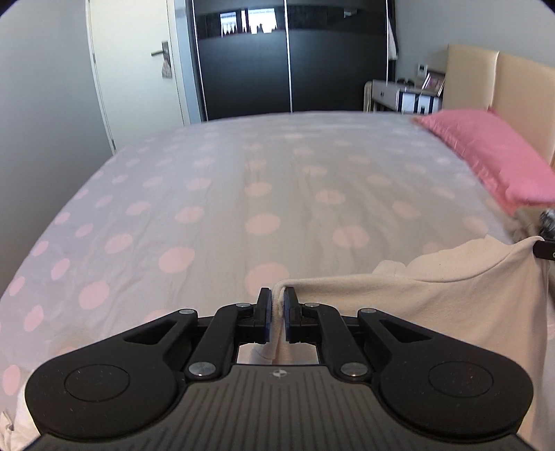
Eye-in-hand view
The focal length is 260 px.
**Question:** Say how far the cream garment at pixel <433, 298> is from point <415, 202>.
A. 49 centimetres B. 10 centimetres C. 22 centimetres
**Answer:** A

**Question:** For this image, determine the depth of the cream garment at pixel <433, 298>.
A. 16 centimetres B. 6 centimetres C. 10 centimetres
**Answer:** A

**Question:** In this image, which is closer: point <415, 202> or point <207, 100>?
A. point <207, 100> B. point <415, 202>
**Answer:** B

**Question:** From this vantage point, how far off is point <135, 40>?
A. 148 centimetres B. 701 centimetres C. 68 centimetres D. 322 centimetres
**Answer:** A

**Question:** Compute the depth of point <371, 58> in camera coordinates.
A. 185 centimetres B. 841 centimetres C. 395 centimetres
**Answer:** A

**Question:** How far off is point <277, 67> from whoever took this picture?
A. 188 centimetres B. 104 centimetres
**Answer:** A

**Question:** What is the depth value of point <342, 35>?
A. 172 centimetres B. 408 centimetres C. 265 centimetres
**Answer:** A

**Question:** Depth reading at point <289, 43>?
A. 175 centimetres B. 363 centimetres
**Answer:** A

